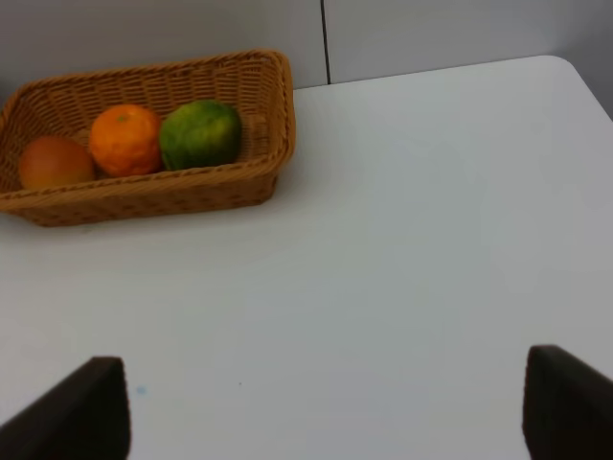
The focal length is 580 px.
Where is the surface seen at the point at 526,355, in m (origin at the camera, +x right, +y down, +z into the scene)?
(0.157, 0.086, 0.413)

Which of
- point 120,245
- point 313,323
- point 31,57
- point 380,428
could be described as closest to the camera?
point 380,428

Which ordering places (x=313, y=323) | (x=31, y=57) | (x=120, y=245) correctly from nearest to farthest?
(x=313, y=323)
(x=120, y=245)
(x=31, y=57)

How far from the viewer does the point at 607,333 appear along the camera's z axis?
0.418 meters

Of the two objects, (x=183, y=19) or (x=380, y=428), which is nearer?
(x=380, y=428)

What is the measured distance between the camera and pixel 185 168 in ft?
1.776

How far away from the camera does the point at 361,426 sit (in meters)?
0.391

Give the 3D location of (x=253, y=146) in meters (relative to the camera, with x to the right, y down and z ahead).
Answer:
(-0.053, -0.092, 0.601)

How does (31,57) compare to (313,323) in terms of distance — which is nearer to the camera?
(313,323)

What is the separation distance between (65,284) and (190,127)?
0.177 meters

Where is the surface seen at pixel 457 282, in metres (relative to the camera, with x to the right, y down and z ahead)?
(0.123, 0.039, 0.463)

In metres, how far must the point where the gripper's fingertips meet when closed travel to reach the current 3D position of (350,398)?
0.300

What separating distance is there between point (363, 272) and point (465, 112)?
0.790 feet

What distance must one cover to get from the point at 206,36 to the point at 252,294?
1.005 ft

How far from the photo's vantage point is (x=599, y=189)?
1.691ft

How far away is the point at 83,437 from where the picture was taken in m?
0.106

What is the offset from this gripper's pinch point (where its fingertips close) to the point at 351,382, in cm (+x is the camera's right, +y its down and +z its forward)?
(2.9, 7.6, 29.4)

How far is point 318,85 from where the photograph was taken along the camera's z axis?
0.681 m

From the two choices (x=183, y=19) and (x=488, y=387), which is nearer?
(x=488, y=387)

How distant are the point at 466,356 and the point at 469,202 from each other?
6.31 inches

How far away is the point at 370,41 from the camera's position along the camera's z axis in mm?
643

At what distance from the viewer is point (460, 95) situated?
0.636 m

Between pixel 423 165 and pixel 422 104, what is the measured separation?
0.331 ft

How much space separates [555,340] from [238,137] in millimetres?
329

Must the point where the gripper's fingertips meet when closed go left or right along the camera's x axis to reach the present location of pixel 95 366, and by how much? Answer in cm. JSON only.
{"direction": "left", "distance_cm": 4.5}

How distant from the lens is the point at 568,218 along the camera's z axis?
0.496 meters

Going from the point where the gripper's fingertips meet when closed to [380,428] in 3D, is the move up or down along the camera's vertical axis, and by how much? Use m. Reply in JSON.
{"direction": "down", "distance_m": 0.100}
